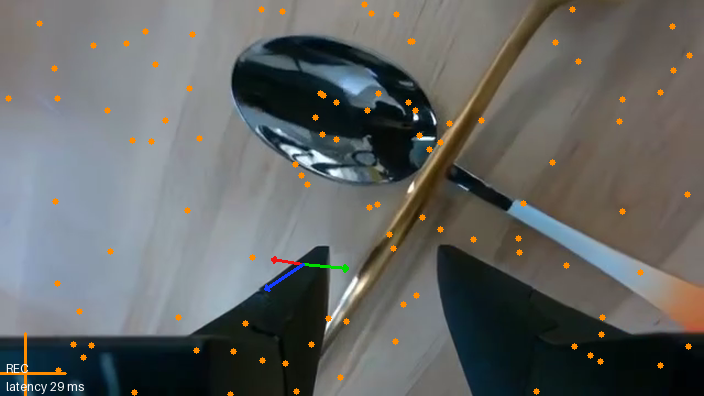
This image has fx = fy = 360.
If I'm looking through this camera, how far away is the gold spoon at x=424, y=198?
~10.1 centimetres
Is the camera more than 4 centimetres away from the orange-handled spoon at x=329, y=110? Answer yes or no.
yes
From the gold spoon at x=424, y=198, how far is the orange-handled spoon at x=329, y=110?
~3.7 centimetres
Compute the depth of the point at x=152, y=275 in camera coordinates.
~12.9 centimetres
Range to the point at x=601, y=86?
~8.7 centimetres
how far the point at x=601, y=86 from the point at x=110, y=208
~15.2 centimetres
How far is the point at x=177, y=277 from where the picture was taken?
~12.7 centimetres
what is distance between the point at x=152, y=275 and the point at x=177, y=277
~1.0 centimetres
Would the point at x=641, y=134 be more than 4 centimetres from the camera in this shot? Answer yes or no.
yes
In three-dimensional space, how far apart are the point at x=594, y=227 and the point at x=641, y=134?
~2.6 centimetres
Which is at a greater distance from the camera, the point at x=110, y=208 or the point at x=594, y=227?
the point at x=110, y=208
